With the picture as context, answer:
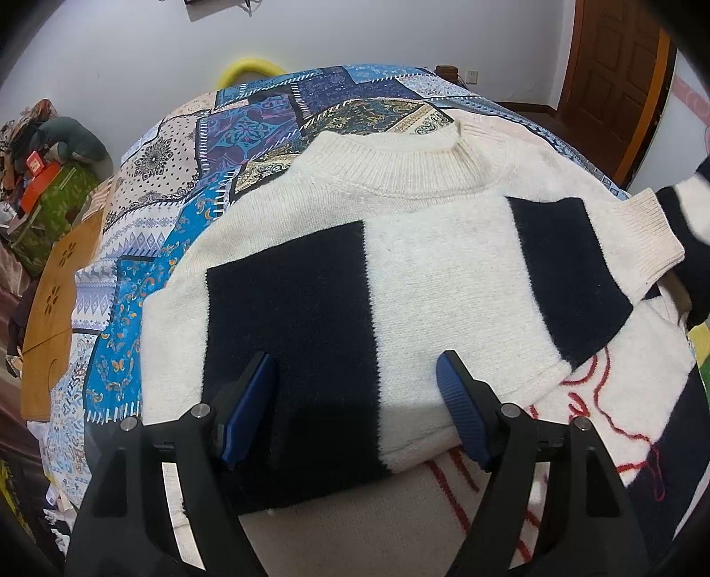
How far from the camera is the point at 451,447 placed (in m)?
0.089

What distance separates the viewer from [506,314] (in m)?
0.124

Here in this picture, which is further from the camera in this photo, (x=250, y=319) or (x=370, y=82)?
(x=370, y=82)

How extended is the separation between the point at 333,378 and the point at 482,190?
150 mm

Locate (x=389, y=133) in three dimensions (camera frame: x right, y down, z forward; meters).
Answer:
(0.029, -0.130, 0.207)

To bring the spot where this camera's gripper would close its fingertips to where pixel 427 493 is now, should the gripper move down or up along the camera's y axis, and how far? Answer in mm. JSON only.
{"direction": "down", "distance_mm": 41}

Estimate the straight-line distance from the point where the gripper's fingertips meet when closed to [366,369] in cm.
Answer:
1.8

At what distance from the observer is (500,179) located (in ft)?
0.544

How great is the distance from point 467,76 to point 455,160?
1.666m

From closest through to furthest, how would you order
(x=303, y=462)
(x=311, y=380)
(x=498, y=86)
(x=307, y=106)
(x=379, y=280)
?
(x=303, y=462)
(x=311, y=380)
(x=379, y=280)
(x=307, y=106)
(x=498, y=86)

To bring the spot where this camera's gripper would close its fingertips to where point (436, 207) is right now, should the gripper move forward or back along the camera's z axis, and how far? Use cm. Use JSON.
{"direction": "forward", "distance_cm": 2.7}

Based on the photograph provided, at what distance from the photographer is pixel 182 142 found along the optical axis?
1.282 feet

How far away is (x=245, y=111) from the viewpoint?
423 millimetres

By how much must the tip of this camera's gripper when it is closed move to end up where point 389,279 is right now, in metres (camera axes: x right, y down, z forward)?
(0.017, -0.038, 0.004)

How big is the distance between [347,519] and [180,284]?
17.3 centimetres

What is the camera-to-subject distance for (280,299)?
0.141 m

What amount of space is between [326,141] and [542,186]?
174 mm

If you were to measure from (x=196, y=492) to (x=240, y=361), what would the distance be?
88mm

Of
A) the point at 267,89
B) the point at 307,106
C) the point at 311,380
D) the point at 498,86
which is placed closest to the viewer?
the point at 311,380

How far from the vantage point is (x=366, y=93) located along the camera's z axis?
41.9 cm

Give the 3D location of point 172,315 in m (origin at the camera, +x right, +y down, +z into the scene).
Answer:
(-0.122, 0.020, 0.152)

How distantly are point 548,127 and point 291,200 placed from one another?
2091 mm

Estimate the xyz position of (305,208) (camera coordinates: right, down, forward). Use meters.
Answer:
(-0.032, -0.050, 0.168)

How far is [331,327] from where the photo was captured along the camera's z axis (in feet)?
0.417

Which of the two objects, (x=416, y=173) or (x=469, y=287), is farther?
(x=416, y=173)

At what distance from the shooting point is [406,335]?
118 millimetres

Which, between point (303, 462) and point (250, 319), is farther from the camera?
point (250, 319)
